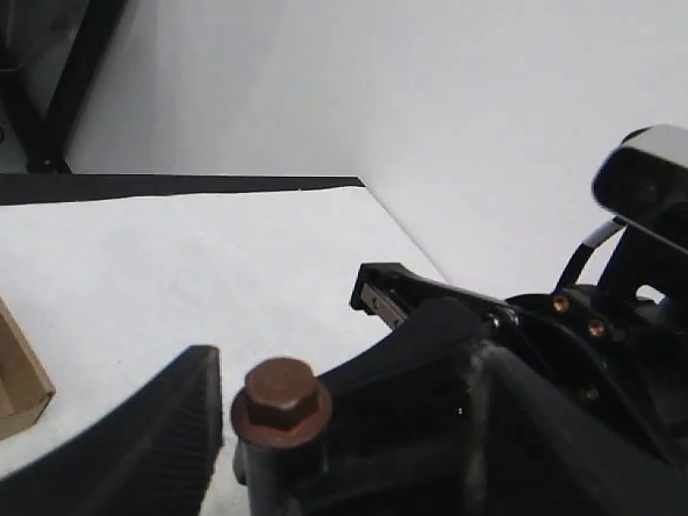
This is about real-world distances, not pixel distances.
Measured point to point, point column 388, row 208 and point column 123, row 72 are 83.5 centimeters apart.
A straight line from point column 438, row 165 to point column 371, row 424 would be 74.5 centimeters long.
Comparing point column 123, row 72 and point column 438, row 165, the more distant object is point column 123, row 72.
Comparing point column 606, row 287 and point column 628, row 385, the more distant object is point column 606, row 287.
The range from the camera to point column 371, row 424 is 15.3 centimeters.
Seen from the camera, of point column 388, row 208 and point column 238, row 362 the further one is point column 388, row 208.
